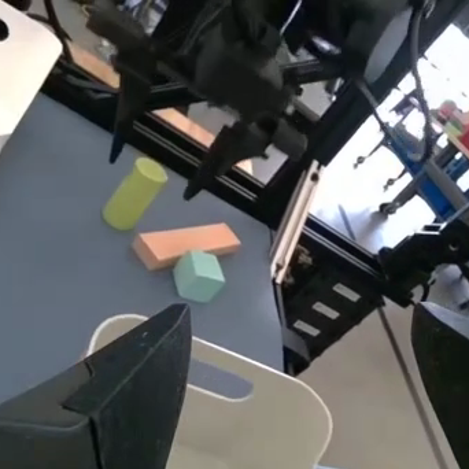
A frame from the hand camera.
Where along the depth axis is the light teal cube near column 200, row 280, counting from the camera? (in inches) 14.1 inches
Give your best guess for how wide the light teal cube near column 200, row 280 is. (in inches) 1.5 inches
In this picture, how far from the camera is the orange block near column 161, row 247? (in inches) 14.6 inches
